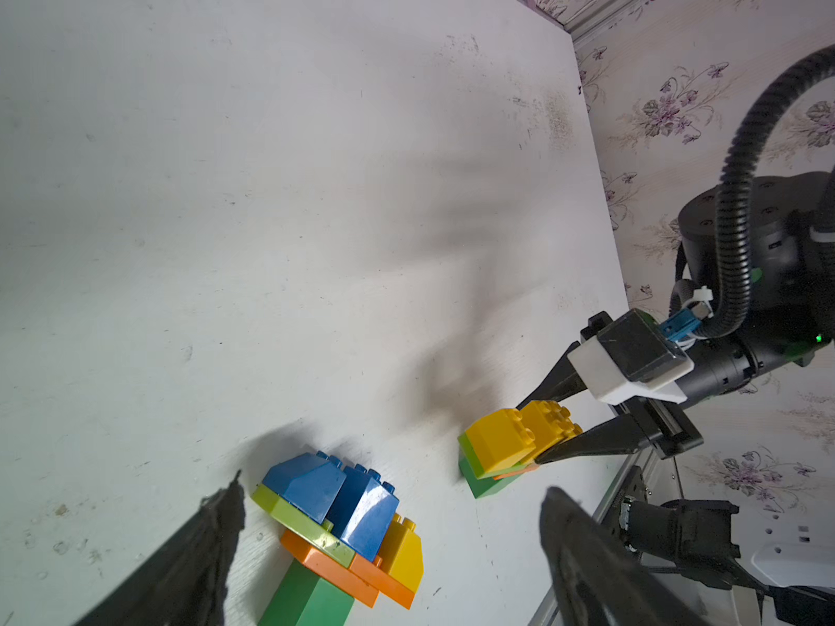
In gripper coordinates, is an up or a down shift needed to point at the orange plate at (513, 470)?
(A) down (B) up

(A)

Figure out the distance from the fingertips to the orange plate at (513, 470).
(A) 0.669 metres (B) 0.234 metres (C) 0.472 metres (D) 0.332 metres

(B)

